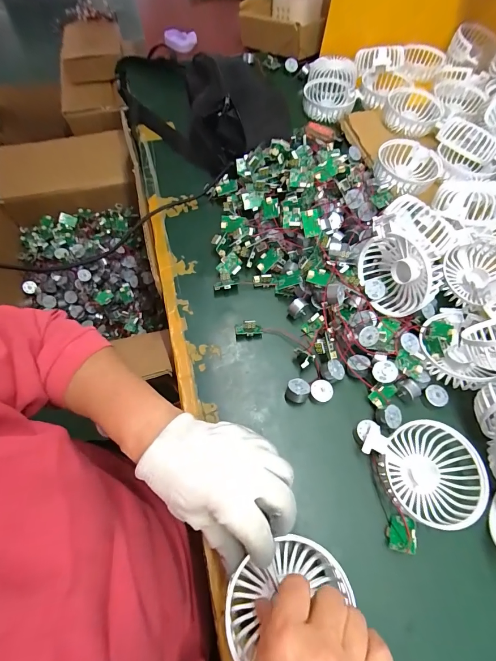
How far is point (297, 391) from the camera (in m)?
0.34
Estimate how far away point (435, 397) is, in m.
0.34
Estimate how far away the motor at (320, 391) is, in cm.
35.2
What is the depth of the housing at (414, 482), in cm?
31.3
